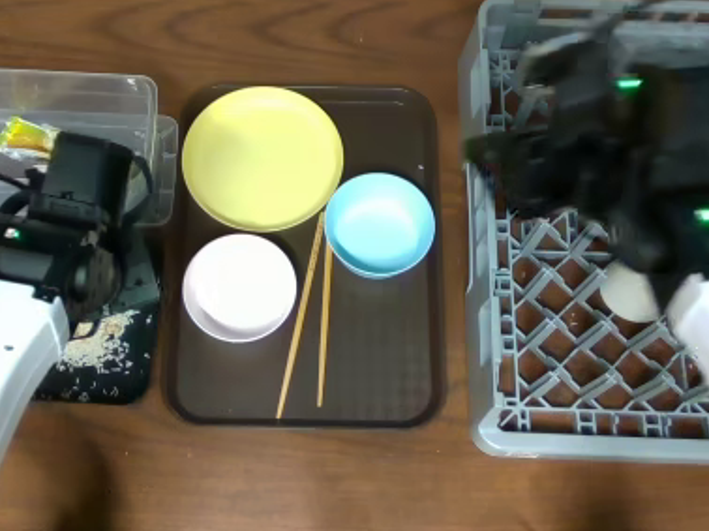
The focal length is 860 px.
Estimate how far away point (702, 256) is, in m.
0.496
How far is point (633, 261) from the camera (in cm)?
53.3
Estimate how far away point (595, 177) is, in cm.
62.2
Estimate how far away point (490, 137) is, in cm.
67.7
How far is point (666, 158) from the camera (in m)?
0.544
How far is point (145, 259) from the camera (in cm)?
71.7
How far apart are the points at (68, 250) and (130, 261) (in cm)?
18.2
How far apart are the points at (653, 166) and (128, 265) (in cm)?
40.8
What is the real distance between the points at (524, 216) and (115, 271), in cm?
32.2
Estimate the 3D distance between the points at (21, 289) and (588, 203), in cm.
40.3
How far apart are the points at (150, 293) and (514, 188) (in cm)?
30.5
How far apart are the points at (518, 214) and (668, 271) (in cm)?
16.3
